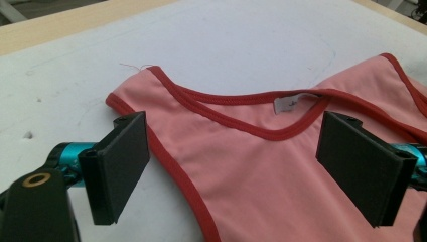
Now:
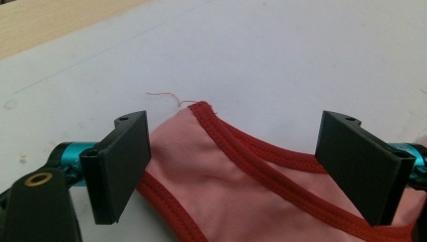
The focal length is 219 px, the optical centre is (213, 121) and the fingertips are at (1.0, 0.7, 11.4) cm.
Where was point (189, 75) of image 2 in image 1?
[149, 57]
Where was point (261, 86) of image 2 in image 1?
[197, 64]
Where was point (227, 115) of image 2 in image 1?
[173, 78]
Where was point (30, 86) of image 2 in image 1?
[42, 63]
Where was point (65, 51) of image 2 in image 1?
[66, 45]
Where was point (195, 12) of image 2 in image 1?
[156, 24]
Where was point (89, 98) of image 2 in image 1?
[81, 70]
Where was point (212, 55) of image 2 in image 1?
[166, 47]
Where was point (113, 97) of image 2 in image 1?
[97, 69]
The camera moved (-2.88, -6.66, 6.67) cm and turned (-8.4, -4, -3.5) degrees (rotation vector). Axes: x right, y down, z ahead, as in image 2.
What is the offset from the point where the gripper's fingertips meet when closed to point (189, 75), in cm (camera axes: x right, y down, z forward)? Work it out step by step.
Match in image 1: (149, 57)
Lens distortion: small
Without the rotation = (149, 57) rotated by (8.4, 4, 3.5) degrees = (167, 18)
Shift in y = 18 - 75 = -57 px
Pixels from centre = 18 - 121 = -103 px
Depth = (focal length · move down - pixels from centre · move ahead) / shift = (219 · (-6.66) - (-103) · 6.67) / (-57) = (-1458.54 - (-687.01)) / (-57) = -771.53 / (-57) = 13.5 cm
Right of the camera = (x - centre x) · depth / focal length = (189 - 213) · 13.5 / 219 = -1.5 cm
Down from the camera = (y - centre y) · depth / focal length = (75 - 121) · 13.5 / 219 = -2.8 cm
Offset = (right, down, depth) - fingertips = (-1.5, -2.8, 13.5) - (1.0, 0.7, 11.4) = (-2.5, -3.5, 2.1) cm
Between the fingers? no
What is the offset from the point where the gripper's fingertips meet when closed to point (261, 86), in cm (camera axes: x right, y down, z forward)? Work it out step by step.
Match in image 1: (197, 64)
Lens distortion: small
Without the rotation = (197, 64) rotated by (8.4, 4, 3.5) degrees = (217, 28)
Shift in y = 28 - 86 = -58 px
Pixels from centre = 28 - 121 = -93 px
Depth = (focal length · move down - pixels from centre · move ahead) / shift = (219 · (-6.66) - (-93) · 6.67) / (-58) = (-1458.54 - (-620.31)) / (-58) = -838.23 / (-58) = 14.5 cm
Right of the camera = (x - centre x) · depth / focal length = (261 - 213) · 14.5 / 219 = 3.2 cm
Down from the camera = (y - centre y) · depth / focal length = (86 - 121) · 14.5 / 219 = -2.3 cm
Offset = (right, down, depth) - fingertips = (3.2, -2.3, 14.5) - (1.0, 0.7, 11.4) = (2.2, -3.0, 3.1) cm
Between the fingers? no
